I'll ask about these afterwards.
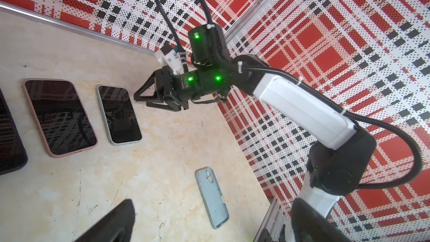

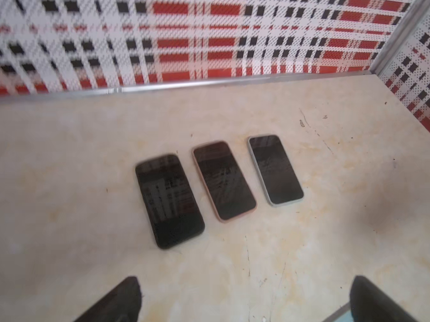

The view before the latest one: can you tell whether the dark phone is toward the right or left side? left
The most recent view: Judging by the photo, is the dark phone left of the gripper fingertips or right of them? right
